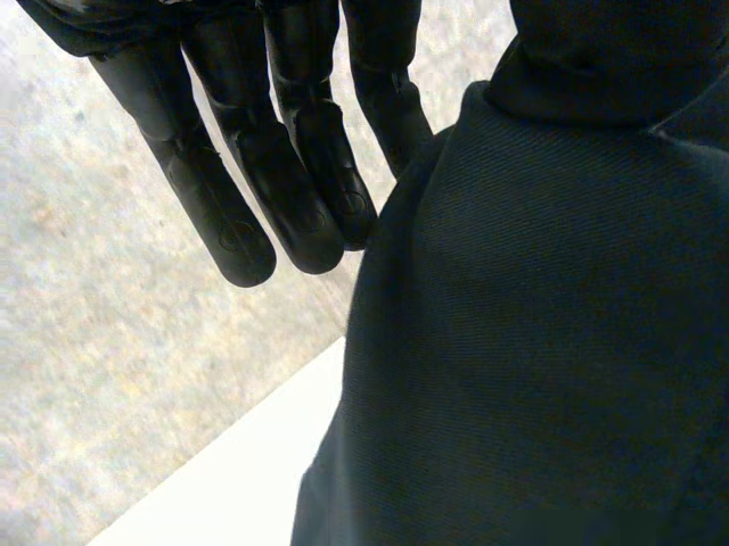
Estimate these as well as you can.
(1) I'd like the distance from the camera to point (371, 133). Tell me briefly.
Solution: Its depth is about 756 mm.
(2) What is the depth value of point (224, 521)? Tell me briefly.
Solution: The camera is 513 mm from point (224, 521).
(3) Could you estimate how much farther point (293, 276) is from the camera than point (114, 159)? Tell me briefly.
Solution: 118 mm more distance.
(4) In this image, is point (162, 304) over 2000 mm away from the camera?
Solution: Nope.
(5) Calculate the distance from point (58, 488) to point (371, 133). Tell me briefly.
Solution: Approximately 713 mm.
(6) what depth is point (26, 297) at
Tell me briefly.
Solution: Somewhere near 588 mm.
